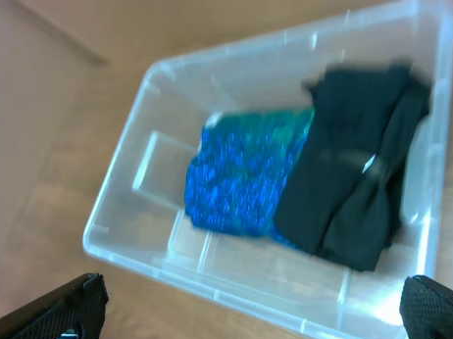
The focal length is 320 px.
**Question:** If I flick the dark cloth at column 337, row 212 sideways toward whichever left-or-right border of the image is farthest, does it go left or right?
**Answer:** left

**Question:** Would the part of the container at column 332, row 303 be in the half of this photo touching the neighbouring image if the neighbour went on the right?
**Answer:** yes

